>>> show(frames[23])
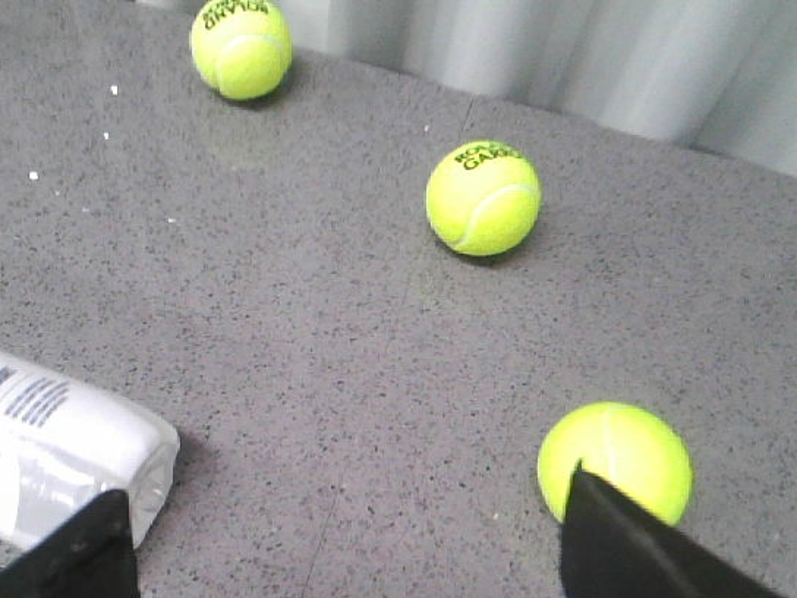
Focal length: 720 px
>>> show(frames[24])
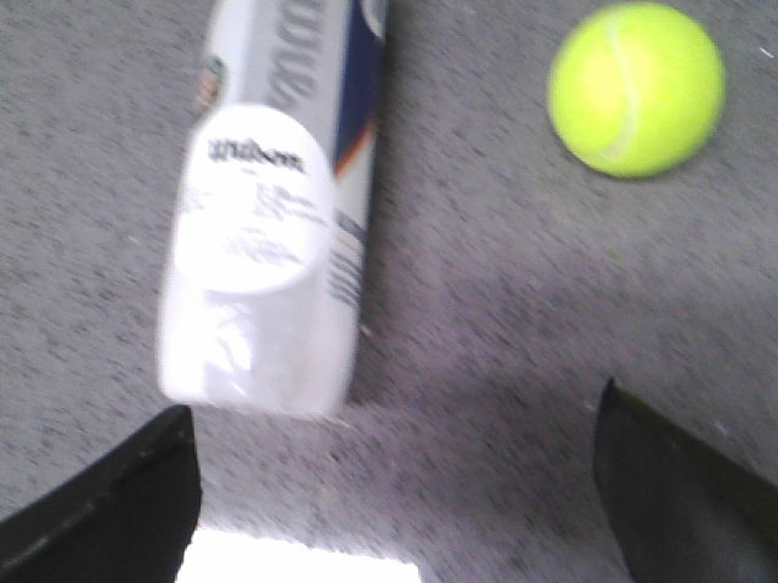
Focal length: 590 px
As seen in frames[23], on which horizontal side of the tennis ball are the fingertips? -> left
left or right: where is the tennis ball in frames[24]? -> right
